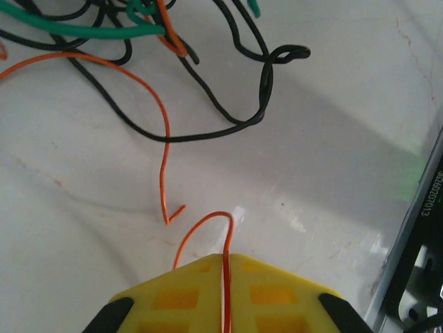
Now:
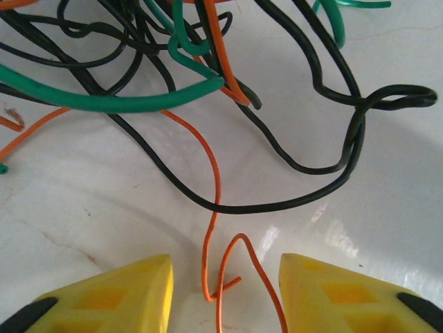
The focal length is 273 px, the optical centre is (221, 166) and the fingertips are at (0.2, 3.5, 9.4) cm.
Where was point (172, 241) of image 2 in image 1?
[130, 171]
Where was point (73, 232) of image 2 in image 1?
[41, 159]
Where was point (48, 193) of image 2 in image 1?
[20, 126]
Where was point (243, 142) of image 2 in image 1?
[189, 99]
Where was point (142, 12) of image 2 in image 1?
out of view
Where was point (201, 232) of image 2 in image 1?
[155, 165]
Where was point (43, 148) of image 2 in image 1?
[16, 89]
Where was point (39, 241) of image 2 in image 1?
[12, 165]
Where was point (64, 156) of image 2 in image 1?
[35, 97]
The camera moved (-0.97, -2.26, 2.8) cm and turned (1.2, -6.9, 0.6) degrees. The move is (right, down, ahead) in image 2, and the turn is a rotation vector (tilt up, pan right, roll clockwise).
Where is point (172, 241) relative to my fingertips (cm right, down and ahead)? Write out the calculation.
In image 1: (130, 171)
Lens distortion: small
Corrected for the turn = (130, 171) rotated by (-1.2, 6.9, -0.6) degrees = (165, 177)
Disparity in y = 177 - 241 = -64 px
Pixels from centre = 177 - 166 = 11 px
Depth = (focal length * move down - pixels from centre * move ahead) / disparity = (273 * (-2.26) - 11 * 2.8) / (-64) = (-616.98 - 30.8) / (-64) = -647.78 / (-64) = 10.1 cm
Right of the camera = (x - centre x) * depth / focal length = (172 - 221) * 10.1 / 273 = -1.8 cm
Down from the camera = (y - centre y) * depth / focal length = (241 - 166) * 10.1 / 273 = 2.8 cm
From the fingertips = (right, down, depth) - fingertips = (-1.8, 2.8, 10.1) - (0.2, 3.5, 9.4) = (-2.0, -0.7, 0.7) cm
Between the fingers? maybe
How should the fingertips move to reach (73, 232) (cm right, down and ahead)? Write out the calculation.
In image 1: (41, 159)
Lens distortion: small
Corrected for the turn = (41, 159) rotated by (-1.2, 6.9, -0.6) degrees = (85, 167)
Disparity in y = 167 - 232 = -65 px
Pixels from centre = 167 - 166 = 1 px
Depth = (focal length * move down - pixels from centre * move ahead) / disparity = (273 * (-2.26) - 1 * 2.8) / (-65) = (-616.98 - 2.8) / (-65) = -619.78 / (-65) = 9.5 cm
Right of the camera = (x - centre x) * depth / focal length = (73 - 221) * 9.5 / 273 = -5.2 cm
Down from the camera = (y - centre y) * depth / focal length = (232 - 166) * 9.5 / 273 = 2.3 cm
From the fingertips = (right, down, depth) - fingertips = (-5.2, 2.3, 9.5) - (0.2, 3.5, 9.4) = (-5.4, -1.2, 0.1) cm
Between the fingers? no
